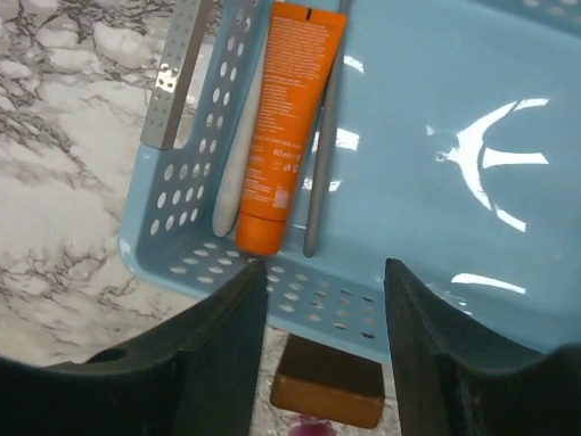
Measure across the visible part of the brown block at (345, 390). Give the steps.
Physical size ≈ 5.7 cm
Opposite edges: (277, 369), (383, 403)
Apparent size = √((383 − 277)² + (403 − 369)²) = 111 px
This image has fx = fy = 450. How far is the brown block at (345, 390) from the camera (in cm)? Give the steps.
Depth = focal length × physical size / apparent size = 450 × 5.7 / 111 = 23.1 cm
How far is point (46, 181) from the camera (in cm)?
29.9
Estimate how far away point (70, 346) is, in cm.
31.6
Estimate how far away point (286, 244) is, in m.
0.295
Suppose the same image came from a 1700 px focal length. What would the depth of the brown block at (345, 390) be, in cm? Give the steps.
Depth = focal length × physical size / apparent size = 1700 × 5.7 / 111 = 87.3 cm
